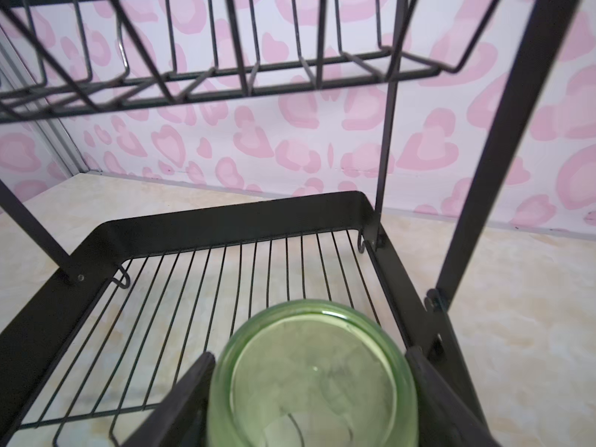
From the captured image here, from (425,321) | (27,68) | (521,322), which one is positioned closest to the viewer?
(425,321)

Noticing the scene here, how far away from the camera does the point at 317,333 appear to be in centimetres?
8.8

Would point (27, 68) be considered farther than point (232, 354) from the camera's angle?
Yes

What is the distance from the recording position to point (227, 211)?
0.280 m

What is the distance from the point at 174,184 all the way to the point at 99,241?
26.2 centimetres

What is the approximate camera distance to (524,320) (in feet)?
0.705

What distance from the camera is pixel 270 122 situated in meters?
0.373

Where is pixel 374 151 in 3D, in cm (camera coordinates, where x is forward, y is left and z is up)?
(34.1, -10.5, 9.3)

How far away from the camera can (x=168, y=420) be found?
2.66 inches

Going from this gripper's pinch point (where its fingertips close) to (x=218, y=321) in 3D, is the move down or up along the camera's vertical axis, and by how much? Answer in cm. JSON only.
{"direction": "down", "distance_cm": 3.5}

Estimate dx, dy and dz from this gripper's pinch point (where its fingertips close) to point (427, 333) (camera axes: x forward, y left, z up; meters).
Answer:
(0.053, -0.075, -0.011)

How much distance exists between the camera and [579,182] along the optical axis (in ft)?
0.909

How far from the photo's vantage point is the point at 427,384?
76mm

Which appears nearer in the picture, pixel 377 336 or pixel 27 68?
pixel 377 336

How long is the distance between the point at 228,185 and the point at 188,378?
41.8 cm

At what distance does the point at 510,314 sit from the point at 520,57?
0.238 m

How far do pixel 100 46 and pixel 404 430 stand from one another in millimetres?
574

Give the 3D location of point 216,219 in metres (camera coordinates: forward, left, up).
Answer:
(0.283, 0.091, 0.004)

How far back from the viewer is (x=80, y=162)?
58.5cm

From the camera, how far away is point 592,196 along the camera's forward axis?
0.917 ft

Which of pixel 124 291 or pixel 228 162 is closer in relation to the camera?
pixel 124 291

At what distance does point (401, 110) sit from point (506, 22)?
11.2 centimetres

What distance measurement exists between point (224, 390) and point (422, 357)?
67 millimetres

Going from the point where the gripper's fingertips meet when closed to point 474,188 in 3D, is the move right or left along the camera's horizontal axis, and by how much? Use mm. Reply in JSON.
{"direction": "right", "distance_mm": 59}

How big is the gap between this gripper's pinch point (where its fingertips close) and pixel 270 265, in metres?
0.187

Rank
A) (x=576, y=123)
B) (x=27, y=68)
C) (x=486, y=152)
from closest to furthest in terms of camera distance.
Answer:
(x=486, y=152), (x=576, y=123), (x=27, y=68)

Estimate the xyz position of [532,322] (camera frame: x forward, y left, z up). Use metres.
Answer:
(0.213, -0.206, -0.081)
